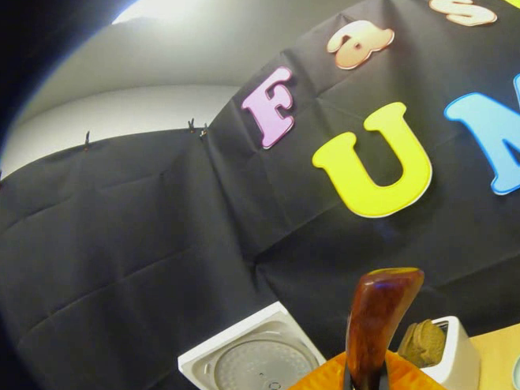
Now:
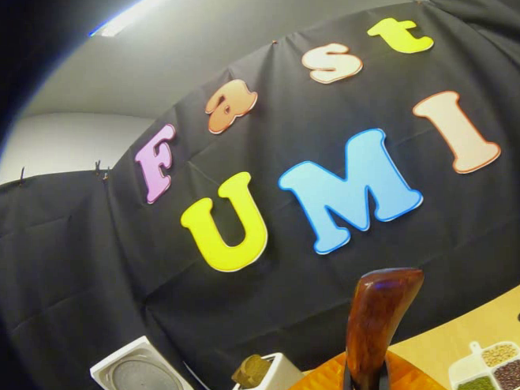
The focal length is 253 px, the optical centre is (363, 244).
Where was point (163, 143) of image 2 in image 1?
[278, 85]
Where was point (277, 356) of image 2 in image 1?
[450, 320]
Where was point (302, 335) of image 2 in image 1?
[460, 294]
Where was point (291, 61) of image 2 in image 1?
[415, 6]
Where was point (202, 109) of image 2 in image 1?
[322, 49]
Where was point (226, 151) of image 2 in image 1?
[365, 85]
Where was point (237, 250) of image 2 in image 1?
[390, 190]
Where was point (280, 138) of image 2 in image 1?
[434, 70]
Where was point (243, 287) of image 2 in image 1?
[392, 237]
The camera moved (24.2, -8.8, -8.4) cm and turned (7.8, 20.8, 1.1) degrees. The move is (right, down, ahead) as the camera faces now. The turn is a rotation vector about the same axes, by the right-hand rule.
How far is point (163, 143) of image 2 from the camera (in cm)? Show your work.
Same point in image 1: (278, 85)
Lens distortion: too large to triangulate
Estimated depth ≈ 70.2 cm
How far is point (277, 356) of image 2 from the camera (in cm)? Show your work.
Same point in image 1: (450, 320)
Lens distortion: too large to triangulate
Estimated depth ≈ 56.5 cm
